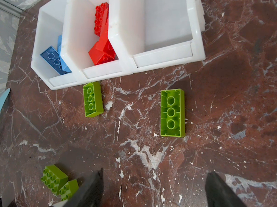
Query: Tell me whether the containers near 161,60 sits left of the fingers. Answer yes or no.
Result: No.
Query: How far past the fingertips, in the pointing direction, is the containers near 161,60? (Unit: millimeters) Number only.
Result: 164
